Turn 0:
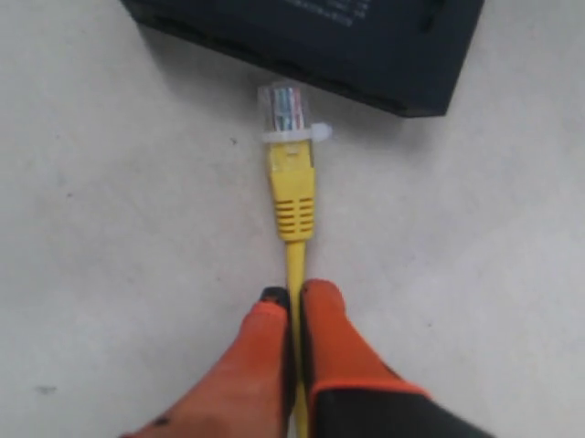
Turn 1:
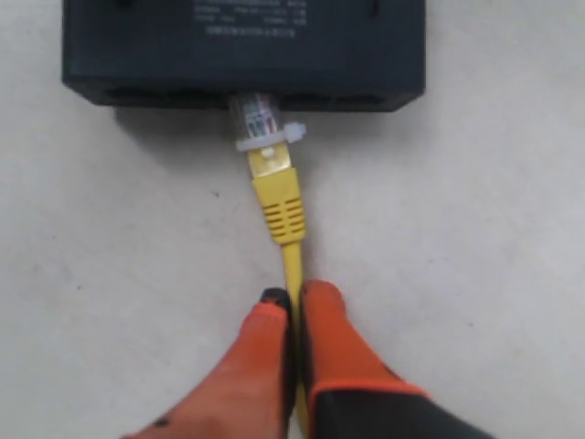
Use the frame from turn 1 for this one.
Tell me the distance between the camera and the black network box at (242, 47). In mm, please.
99 millimetres
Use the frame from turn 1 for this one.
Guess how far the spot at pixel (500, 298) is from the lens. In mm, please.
149 millimetres
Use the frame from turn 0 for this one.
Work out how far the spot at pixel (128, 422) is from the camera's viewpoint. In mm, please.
140 millimetres
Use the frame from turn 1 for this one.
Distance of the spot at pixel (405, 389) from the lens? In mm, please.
71 millimetres
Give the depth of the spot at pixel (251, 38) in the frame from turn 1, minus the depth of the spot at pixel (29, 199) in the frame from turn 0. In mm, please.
-26 millimetres
